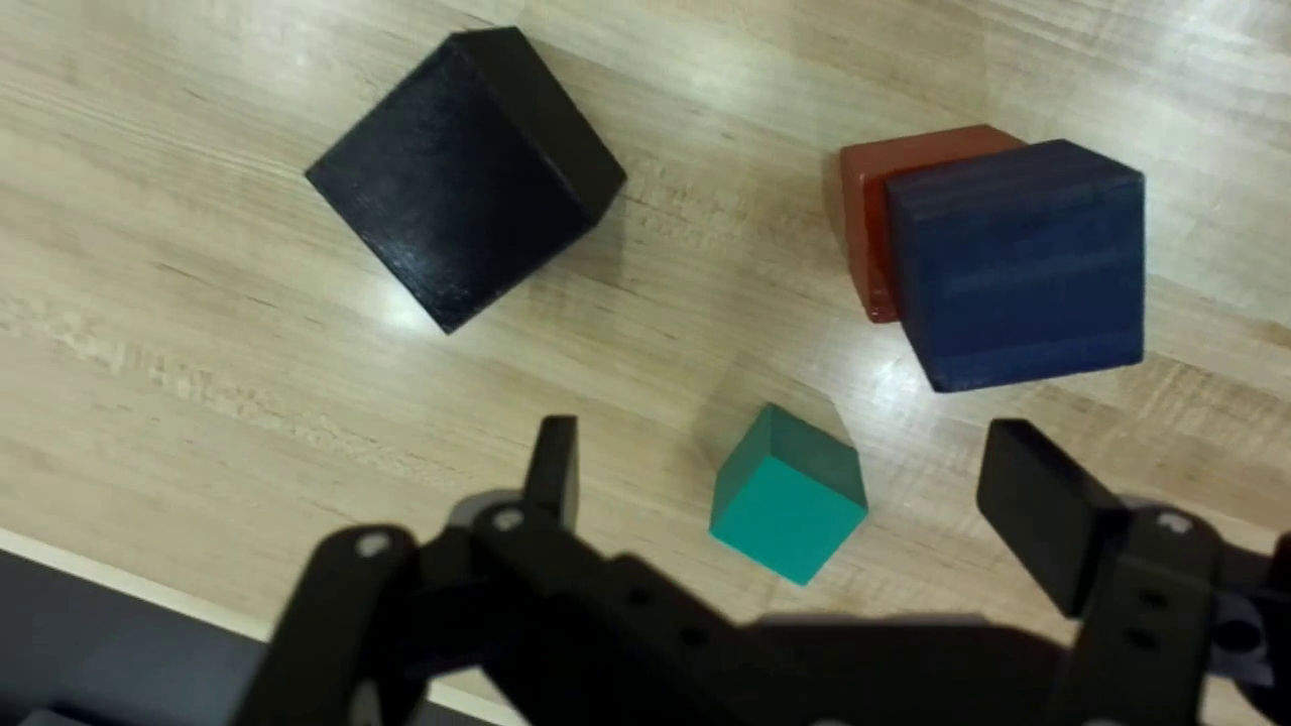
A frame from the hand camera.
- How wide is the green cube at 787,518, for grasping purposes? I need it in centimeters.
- Roughly 6.0 centimeters.
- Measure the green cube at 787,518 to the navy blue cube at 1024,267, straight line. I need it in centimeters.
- ~13.5 centimeters
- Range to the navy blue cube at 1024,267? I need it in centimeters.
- 18.0 centimeters from the camera.
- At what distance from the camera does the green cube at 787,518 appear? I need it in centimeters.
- About 28.0 centimeters.
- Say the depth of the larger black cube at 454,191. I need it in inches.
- It's 8.6 inches away.
